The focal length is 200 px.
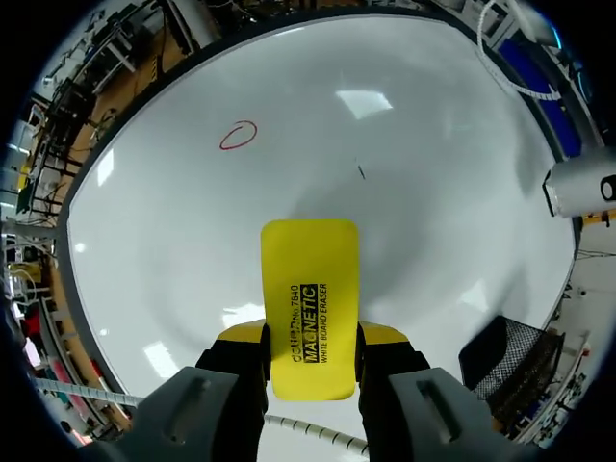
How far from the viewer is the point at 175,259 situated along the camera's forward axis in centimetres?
14.8

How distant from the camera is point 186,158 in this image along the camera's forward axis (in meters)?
0.15

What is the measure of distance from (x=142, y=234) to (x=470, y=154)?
1.117 ft

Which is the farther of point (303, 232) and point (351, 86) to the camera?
point (351, 86)

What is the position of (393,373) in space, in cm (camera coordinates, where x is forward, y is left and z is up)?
(5.5, -2.8, -4.9)

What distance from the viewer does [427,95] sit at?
0.502 feet

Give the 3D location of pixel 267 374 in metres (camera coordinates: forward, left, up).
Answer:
(0.078, 0.022, -0.066)

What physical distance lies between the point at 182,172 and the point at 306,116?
12.3 cm

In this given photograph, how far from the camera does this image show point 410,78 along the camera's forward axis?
15.4 cm

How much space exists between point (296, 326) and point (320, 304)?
0.63 inches

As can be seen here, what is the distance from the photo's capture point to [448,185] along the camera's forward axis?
0.484ft

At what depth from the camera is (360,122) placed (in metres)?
0.15

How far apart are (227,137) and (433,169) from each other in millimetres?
183

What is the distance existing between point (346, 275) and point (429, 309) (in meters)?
0.11

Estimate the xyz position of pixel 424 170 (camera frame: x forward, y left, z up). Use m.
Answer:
(0.149, -0.096, 0.055)

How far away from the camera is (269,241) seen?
9.3 centimetres

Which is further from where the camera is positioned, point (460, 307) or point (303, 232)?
point (460, 307)

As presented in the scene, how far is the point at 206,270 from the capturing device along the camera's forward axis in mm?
147

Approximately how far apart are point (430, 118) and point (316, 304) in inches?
7.73

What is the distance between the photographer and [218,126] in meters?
0.15
